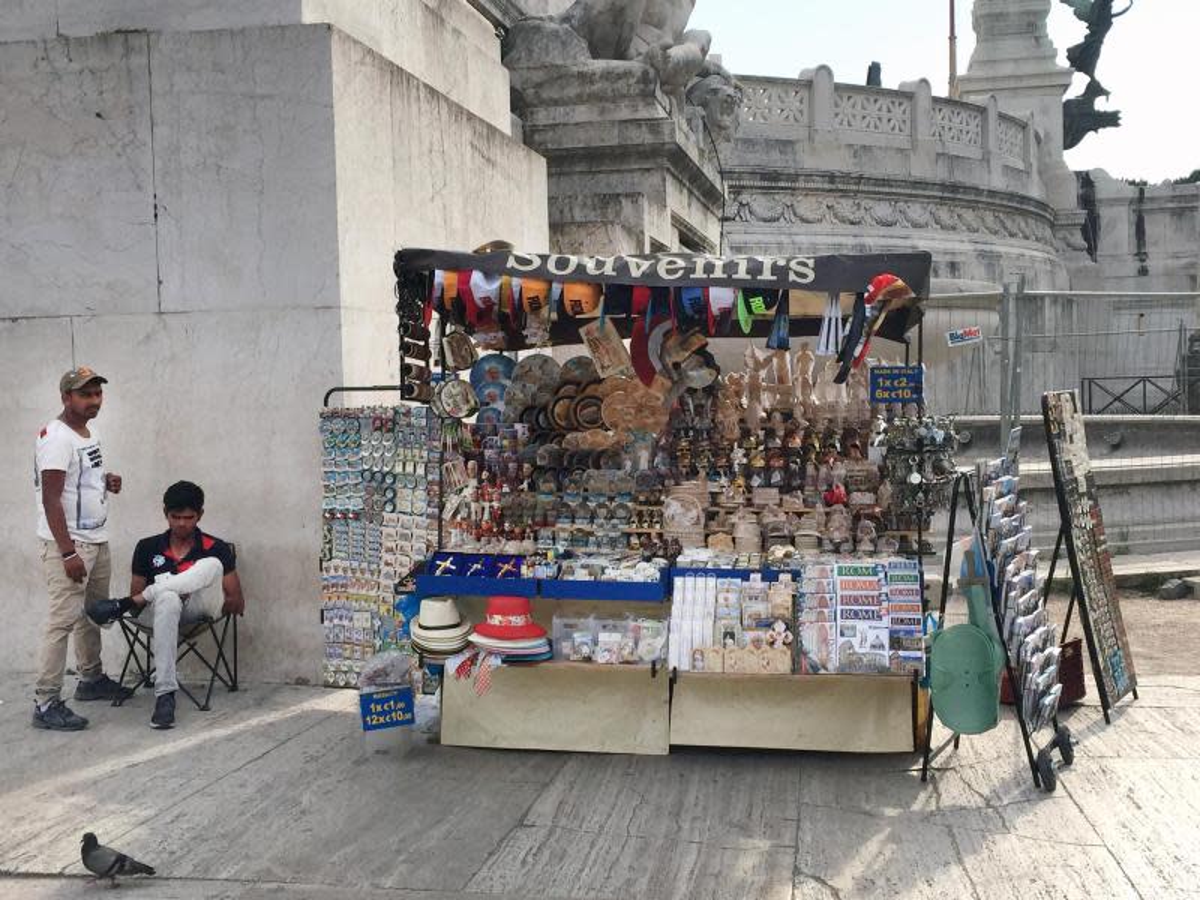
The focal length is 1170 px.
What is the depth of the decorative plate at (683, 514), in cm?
630.9
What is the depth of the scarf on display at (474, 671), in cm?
584.0
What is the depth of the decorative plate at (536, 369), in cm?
697.3
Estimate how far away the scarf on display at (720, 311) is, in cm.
589.8
